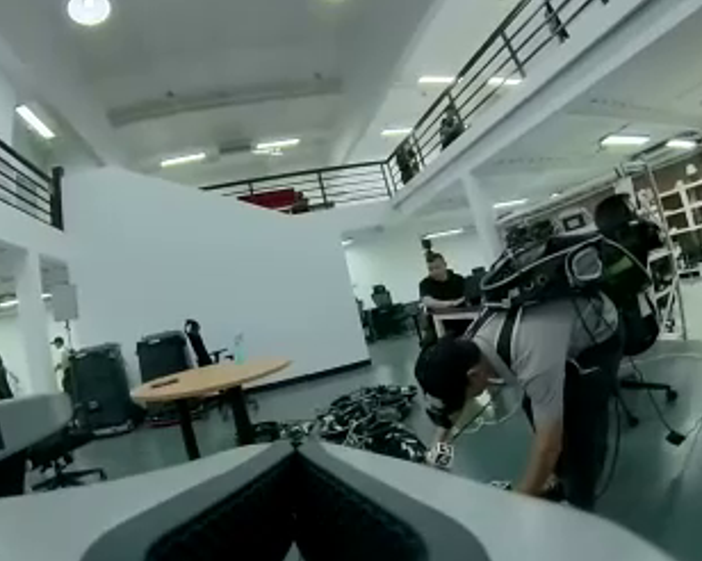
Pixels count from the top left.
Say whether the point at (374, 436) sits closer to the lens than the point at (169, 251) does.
Yes.
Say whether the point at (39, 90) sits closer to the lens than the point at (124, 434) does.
No.
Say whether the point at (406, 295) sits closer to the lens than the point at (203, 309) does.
No.
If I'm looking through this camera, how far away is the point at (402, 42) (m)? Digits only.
4.75
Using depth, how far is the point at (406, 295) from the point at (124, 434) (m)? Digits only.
5.50
